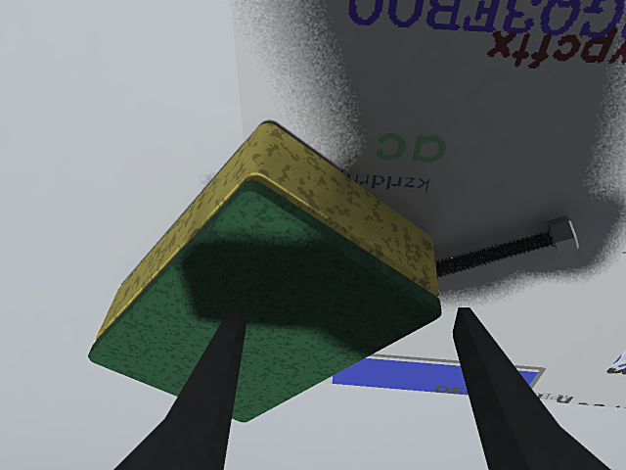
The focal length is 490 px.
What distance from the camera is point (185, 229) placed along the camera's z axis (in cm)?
14.2

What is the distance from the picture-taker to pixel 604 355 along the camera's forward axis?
7.79 inches

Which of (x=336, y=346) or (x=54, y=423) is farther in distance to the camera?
(x=54, y=423)

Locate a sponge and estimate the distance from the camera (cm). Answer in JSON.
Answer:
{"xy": [289, 274], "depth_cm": 12.9}

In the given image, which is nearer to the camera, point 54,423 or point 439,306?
point 439,306

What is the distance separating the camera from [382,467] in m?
0.301

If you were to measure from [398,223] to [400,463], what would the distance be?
206mm

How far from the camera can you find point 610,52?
0.371ft

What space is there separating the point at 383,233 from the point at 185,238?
0.182 feet

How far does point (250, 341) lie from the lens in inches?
6.01

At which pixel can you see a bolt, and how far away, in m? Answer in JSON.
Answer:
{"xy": [554, 237], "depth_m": 0.144}

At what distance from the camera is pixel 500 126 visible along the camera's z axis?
12.9 cm

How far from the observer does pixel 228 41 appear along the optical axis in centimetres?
12.0

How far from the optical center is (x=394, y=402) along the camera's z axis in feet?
0.794

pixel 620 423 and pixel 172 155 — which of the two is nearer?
pixel 172 155

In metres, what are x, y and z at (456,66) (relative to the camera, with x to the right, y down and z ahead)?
(0.035, -0.041, 0.118)

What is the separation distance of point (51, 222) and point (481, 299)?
0.155m

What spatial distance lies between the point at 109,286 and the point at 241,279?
0.285 feet

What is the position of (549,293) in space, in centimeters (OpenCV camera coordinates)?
(8.4, 2.1, 17.4)
